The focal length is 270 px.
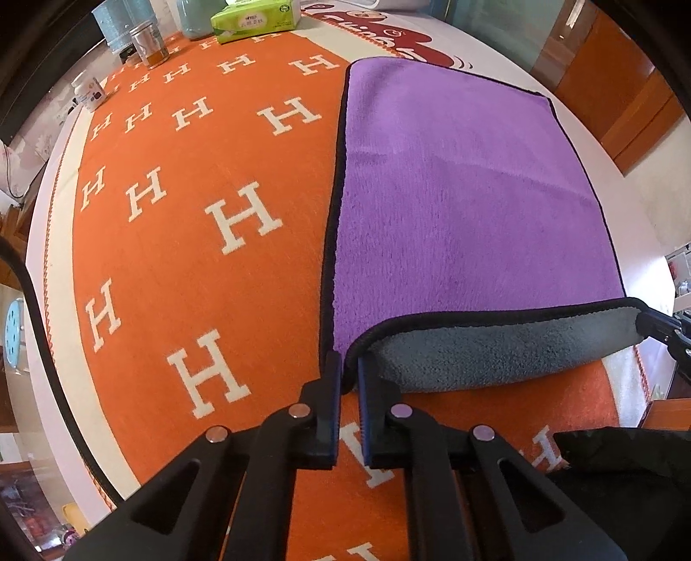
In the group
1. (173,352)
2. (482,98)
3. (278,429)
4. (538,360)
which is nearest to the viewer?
(278,429)

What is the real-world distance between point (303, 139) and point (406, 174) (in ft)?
0.289

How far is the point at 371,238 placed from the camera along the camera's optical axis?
0.159 meters

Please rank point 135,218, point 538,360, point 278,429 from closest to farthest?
point 278,429 → point 538,360 → point 135,218

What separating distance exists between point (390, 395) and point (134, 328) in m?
0.181

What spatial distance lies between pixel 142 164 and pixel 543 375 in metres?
0.381

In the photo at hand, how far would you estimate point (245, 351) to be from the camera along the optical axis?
0.483ft

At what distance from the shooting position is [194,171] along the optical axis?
0.592 feet

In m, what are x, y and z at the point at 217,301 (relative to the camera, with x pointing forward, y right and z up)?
(0.154, -0.079, -0.006)

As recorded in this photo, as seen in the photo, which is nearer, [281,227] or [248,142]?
[281,227]

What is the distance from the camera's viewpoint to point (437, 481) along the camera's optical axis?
1.85 inches

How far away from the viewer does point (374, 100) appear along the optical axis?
0.190 metres

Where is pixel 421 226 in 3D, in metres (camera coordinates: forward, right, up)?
(0.159, 0.049, 0.042)

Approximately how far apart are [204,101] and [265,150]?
0.137m

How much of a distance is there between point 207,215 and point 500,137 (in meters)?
0.264

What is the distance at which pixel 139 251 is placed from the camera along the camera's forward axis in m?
0.163

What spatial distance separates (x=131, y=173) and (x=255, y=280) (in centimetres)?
20.1

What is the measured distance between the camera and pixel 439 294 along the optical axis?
149 mm

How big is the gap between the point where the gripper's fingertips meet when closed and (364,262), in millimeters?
59

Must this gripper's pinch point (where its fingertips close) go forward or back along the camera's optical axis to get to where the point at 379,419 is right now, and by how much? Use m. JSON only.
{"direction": "back", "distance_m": 0.056}

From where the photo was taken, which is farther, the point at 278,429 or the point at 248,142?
the point at 248,142

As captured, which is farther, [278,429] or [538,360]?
[538,360]

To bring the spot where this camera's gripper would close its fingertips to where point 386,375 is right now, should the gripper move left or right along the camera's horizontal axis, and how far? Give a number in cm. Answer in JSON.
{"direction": "right", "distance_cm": 2.1}

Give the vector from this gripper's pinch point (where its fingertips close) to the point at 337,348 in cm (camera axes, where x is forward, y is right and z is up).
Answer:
(1.4, -0.4, 0.4)

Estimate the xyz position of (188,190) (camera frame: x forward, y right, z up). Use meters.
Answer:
(0.176, -0.125, 0.081)

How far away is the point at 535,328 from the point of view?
0.127 m

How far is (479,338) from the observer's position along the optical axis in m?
0.125
